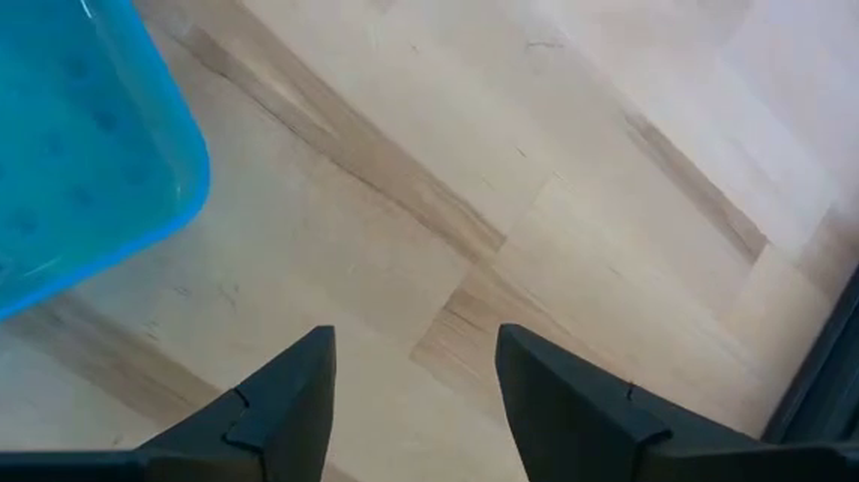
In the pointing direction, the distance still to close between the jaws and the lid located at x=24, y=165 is 4.7cm.
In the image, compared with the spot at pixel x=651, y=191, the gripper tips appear lower.
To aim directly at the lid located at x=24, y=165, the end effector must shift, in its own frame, up.
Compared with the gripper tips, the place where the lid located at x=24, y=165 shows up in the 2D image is higher.
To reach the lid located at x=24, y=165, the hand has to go left.
